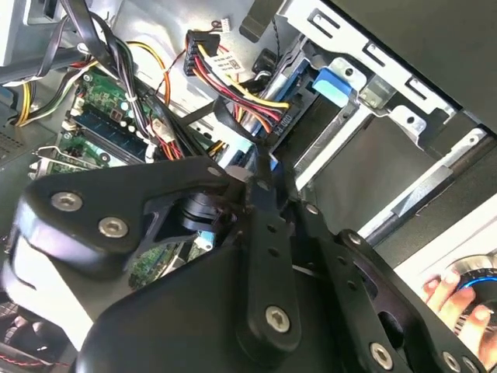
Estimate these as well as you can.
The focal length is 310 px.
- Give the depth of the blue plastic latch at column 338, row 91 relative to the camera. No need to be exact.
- Somewhere near 13cm.
